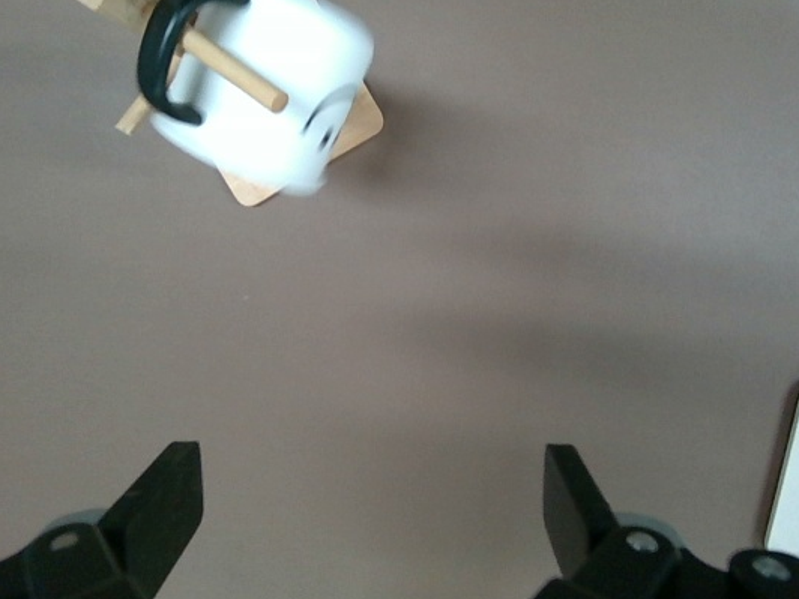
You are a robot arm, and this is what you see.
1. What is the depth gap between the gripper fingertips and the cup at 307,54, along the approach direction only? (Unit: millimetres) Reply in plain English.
125 mm from the fingertips.
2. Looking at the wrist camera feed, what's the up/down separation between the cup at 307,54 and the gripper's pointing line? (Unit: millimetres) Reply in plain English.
Around 147 mm up, I think.
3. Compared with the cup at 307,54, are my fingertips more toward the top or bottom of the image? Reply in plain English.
The fingertips are closer to the bottom edge than the cup at 307,54.
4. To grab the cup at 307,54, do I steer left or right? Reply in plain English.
Left.
